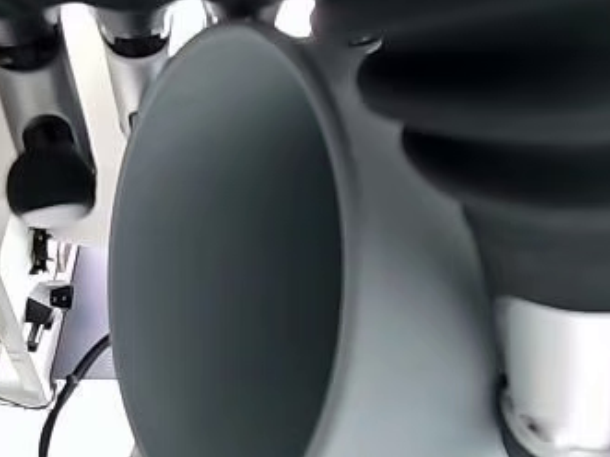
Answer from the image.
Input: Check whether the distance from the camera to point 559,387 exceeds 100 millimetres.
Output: no
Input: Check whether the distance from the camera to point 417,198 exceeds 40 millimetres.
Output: yes
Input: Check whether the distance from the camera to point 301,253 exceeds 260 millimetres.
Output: no
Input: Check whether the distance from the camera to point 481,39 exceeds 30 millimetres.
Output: yes
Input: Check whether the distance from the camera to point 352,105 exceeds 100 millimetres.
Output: no
